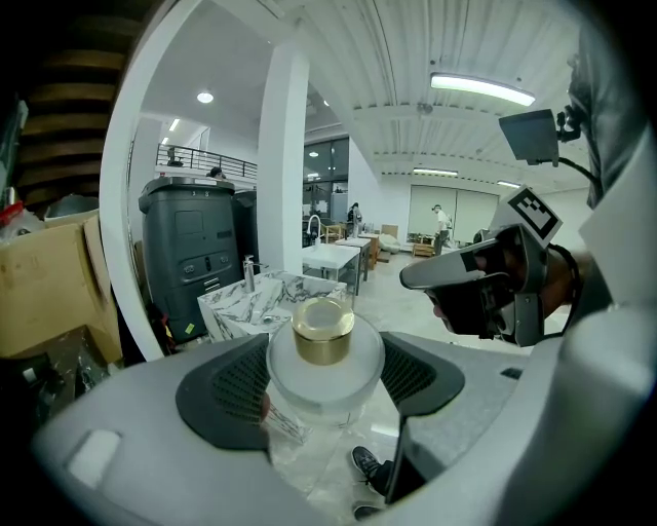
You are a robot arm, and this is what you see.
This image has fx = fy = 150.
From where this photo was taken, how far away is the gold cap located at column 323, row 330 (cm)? 6.5 centimetres from the camera.
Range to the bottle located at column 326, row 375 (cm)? Estimated at 6.3 centimetres.
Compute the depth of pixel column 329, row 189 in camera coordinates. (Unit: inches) Its depth is about 249.1 inches.
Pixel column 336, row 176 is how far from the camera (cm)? It's roughly 605.6 centimetres from the lens.
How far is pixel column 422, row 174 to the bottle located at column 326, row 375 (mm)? 6761 millimetres or so.
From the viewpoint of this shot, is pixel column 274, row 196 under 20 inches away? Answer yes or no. No
